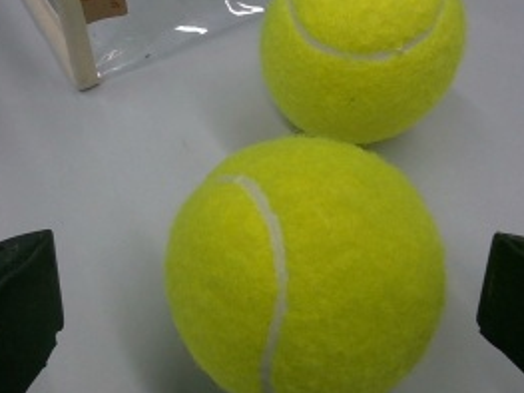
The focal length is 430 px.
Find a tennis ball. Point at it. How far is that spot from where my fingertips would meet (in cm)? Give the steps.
Where the fingertips would meet: at (266, 252), depth ~ 11.2 cm
Tennis ball: at (305, 256), depth ~ 7.8 cm
Forward = object depth - fingertip depth = 7.8 - 11.2 = -3.4 cm
Right of the fingertips ~ 0.4 cm
Down from the fingertips ~ -0.2 cm
Distance = sqrt(forward**2 + right**2 + down**2) = sqrt((-3.4)**2 + 0.4**2 + (-0.2)**2) = 3.4 cm
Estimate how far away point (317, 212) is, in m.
0.080
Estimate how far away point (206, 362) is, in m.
0.094
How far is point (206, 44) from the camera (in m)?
0.202
